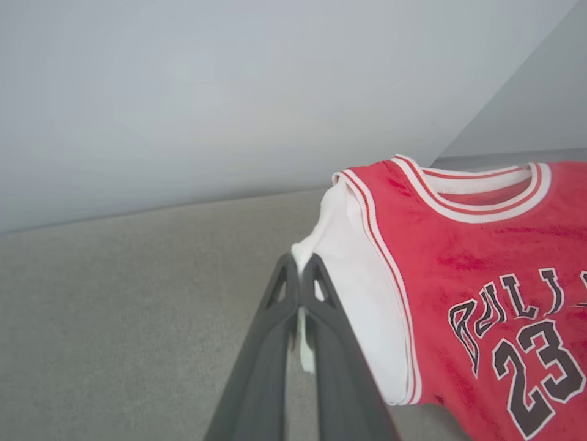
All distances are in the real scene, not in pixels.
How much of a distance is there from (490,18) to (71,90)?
56.2 cm

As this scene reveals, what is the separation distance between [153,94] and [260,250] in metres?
0.240

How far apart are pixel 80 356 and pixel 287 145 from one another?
16.50 inches

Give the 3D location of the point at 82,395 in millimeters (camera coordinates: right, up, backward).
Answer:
(-184, -153, -255)

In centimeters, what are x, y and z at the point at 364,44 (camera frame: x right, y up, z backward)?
(9.5, 23.7, -40.6)

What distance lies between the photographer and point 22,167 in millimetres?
427

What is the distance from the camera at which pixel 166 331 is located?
293mm

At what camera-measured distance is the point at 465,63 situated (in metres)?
0.483

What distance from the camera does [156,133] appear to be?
44.3 centimetres

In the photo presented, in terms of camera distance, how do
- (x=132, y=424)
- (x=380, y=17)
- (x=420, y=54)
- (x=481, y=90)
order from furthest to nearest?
1. (x=481, y=90)
2. (x=420, y=54)
3. (x=380, y=17)
4. (x=132, y=424)

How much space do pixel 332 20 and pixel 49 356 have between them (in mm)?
465

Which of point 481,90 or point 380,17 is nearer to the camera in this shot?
point 380,17

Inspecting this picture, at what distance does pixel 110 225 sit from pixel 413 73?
0.484 m

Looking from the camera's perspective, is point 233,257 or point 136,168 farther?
point 136,168

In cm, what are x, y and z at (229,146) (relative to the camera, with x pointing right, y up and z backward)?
(-10.6, 12.2, -50.9)

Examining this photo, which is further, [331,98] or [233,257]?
[331,98]

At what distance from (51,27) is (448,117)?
0.628 metres

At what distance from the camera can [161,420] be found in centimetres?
25.4

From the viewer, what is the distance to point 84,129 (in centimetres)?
40.5

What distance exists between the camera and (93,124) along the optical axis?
1.315ft

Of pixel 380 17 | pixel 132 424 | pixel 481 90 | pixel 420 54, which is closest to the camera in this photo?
pixel 132 424

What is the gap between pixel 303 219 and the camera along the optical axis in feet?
1.308

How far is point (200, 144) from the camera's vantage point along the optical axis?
0.485 meters
